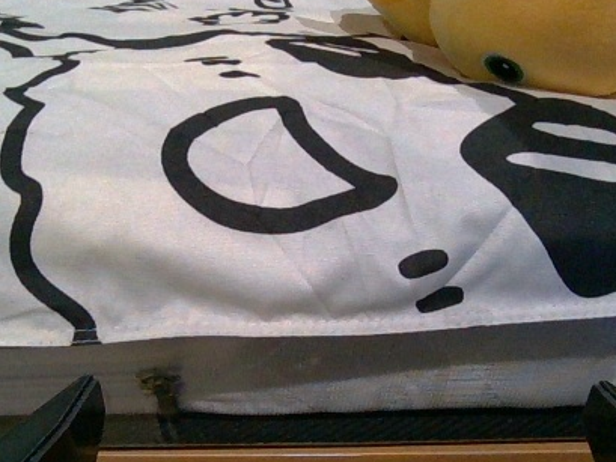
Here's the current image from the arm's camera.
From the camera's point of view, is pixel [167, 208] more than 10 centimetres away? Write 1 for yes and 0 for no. 1
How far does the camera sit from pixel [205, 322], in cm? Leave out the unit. 17.7
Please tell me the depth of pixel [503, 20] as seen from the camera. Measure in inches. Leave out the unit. 9.2
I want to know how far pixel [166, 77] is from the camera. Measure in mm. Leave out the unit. 239
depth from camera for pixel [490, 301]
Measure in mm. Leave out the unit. 183
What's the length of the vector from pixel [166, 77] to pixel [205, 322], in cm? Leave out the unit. 11.0
